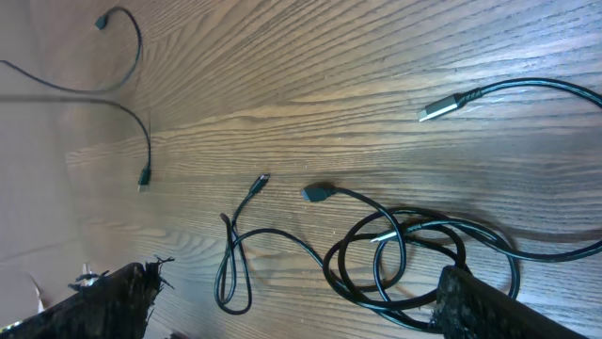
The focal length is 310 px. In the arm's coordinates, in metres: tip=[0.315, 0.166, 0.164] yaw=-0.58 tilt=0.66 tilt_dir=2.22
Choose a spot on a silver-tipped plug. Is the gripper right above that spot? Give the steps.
Silver-tipped plug: at (437, 108)
Spot straight below the gripper: (434, 174)
Error right in the picture ≈ -0.001 m
Error up in the picture ≈ 0.049 m
Picture right, in the arm's axes = (cos(yaw), sin(yaw)) = (cos(-0.58), sin(-0.58)) = (0.836, -0.548)
Picture up, in the arm's axes = (-sin(yaw), cos(yaw)) = (0.548, 0.836)
Move = error right × picture right + error up × picture up = -0.001 × (0.836, -0.548) + 0.049 × (0.548, 0.836) = (0.026, 0.042) m
Target = tip + move = (0.315, 0.166) + (0.026, 0.042) = (0.341, 0.208) m
Length of the move = √(0.026² + 0.042²) = 0.049 m
Lined up (within 0.02 m)? 0.049 ≥ 0.02, so no
